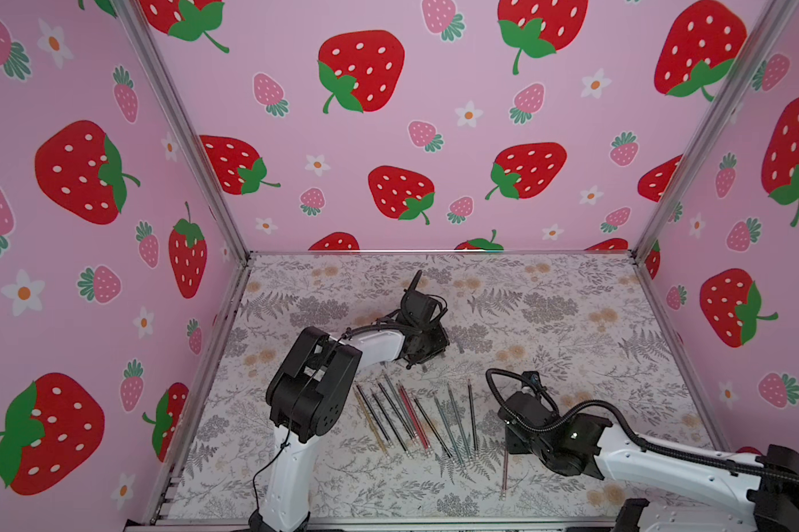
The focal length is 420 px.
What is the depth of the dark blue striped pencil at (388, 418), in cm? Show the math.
Opposite edges: (369, 387), (406, 450)
Physical span ≈ 16.5 cm
Span in pixels = √((406 − 369)² + (450 − 387)²) = 73 px
Depth = focal length × physical span ÷ span in pixels = 420 × 16.5 ÷ 73 = 94.9 cm
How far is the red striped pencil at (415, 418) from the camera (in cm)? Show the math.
Opposite edges: (400, 384), (430, 451)
Physical span ≈ 16.3 cm
Span in pixels = √((430 − 400)² + (451 − 384)²) = 73 px
Depth = focal length × physical span ÷ span in pixels = 420 × 16.3 ÷ 73 = 93.8 cm
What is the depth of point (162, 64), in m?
0.848
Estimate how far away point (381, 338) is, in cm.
69.5
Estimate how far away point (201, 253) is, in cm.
106.6
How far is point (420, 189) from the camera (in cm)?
111.4
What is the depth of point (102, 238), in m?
0.562
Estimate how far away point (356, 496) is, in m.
0.820
